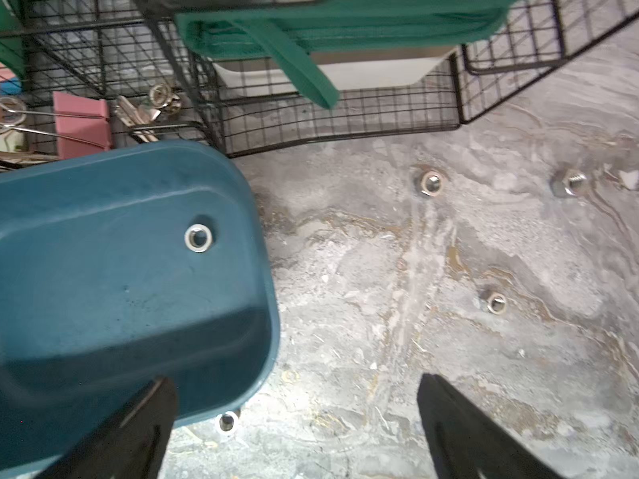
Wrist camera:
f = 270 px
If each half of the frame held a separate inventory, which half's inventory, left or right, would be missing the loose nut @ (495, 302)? Left
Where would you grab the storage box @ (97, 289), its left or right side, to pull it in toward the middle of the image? Right
